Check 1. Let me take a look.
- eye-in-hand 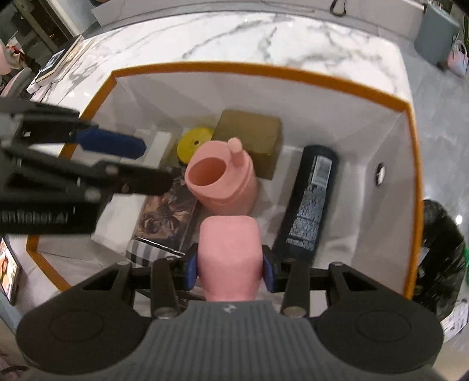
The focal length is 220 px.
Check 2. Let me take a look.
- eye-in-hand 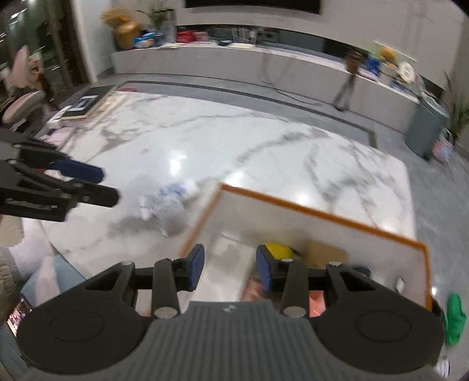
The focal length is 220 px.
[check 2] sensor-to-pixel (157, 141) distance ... 52 centimetres.
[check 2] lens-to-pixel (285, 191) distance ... 41 centimetres.
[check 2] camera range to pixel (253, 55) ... 148 centimetres.
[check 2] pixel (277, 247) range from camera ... 31 centimetres.
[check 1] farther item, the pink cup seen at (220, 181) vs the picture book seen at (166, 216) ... The picture book.
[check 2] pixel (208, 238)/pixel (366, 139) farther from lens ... Pixel (366, 139).
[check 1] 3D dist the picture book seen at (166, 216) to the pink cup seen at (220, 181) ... 8 centimetres.
